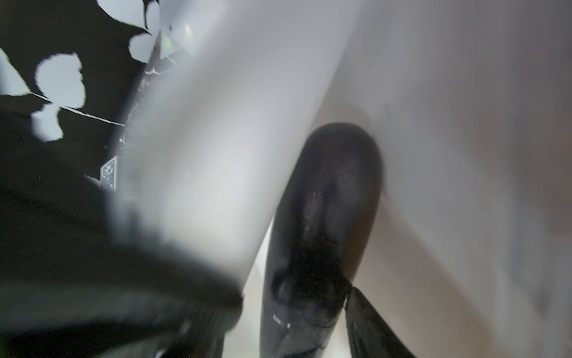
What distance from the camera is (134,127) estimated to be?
0.449 metres

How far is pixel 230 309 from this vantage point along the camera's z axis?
0.292 feet

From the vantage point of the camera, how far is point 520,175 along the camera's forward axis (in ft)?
0.474

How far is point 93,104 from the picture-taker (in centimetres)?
46.3

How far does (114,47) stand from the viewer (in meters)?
0.455

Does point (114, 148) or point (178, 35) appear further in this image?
point (114, 148)

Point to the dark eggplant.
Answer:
(325, 217)

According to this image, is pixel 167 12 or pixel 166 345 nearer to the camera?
pixel 166 345

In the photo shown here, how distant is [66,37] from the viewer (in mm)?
400

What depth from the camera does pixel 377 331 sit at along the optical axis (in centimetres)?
6.8

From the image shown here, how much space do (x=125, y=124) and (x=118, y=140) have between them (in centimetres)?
4.3

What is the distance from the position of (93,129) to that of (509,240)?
28.15 inches

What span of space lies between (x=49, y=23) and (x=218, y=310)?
609 millimetres

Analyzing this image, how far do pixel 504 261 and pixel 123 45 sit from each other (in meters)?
0.711

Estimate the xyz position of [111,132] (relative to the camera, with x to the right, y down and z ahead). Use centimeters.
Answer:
(-43.1, -12.0, 50.3)

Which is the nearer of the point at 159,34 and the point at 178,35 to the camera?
the point at 178,35

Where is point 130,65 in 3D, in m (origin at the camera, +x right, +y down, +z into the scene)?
(-0.370, -0.268, 0.486)

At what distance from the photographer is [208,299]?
0.201 feet
